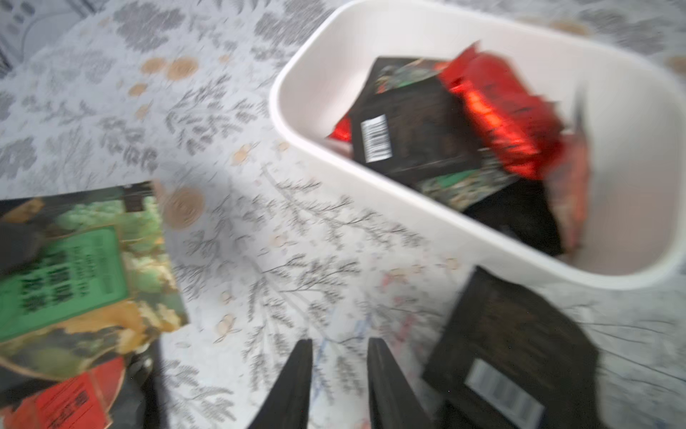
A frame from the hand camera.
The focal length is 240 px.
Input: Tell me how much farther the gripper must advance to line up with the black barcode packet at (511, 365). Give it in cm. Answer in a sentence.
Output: The along-axis distance from the fingertips to the black barcode packet at (511, 365) works out to 2.9cm.
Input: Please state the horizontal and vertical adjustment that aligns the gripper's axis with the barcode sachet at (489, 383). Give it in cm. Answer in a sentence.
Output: In gripper coordinates, pointing the fingers straight at the barcode sachet at (489, 383) calls for a shift of 8.6cm to the right and 5.6cm down.
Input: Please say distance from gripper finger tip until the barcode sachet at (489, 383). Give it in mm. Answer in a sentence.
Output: From the end effector fingertips to the barcode sachet at (489, 383) it is 105mm.
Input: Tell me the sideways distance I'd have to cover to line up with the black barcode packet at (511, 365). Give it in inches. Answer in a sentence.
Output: To line the gripper up with the black barcode packet at (511, 365), it needs to move 4.0in to the right.
